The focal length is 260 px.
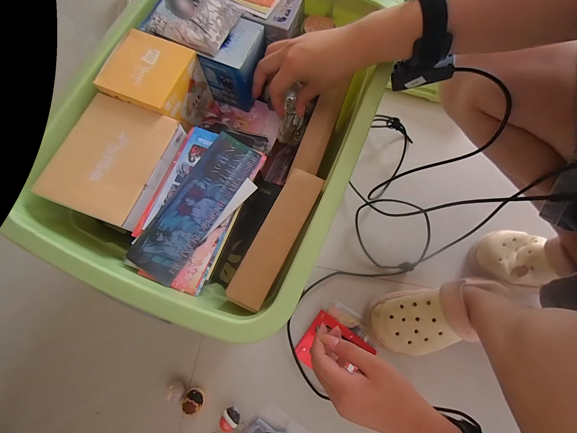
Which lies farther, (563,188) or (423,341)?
(423,341)

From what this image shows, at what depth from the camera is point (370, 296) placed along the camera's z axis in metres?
0.509

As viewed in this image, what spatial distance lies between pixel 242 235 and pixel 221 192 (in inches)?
3.86

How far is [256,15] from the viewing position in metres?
0.337

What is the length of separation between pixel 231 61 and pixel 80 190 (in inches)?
9.00

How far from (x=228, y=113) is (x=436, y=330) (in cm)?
48.6

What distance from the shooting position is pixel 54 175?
0.281 m

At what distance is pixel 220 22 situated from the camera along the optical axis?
323 mm

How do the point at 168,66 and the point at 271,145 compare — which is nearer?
the point at 168,66

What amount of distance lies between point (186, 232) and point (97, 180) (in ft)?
0.369

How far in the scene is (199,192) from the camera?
29.5 cm

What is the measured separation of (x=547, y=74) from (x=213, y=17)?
39.9 centimetres

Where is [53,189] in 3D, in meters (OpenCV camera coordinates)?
(-0.252, -0.028, 0.277)

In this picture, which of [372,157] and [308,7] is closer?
[308,7]

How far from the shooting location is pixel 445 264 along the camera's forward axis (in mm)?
505

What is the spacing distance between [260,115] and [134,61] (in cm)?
17.0

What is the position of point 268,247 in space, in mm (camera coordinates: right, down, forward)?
(-21, 32, 270)

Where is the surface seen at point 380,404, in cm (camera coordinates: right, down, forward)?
(9.0, 18.3, 25.2)

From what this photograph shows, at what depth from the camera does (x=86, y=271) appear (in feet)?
0.826

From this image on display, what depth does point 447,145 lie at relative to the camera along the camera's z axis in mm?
578

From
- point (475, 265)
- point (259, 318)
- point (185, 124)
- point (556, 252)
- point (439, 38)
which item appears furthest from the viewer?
point (475, 265)

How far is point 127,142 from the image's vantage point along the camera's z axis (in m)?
0.298

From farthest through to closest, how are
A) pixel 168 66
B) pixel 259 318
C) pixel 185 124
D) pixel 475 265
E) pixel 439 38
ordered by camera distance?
pixel 475 265 → pixel 185 124 → pixel 168 66 → pixel 439 38 → pixel 259 318
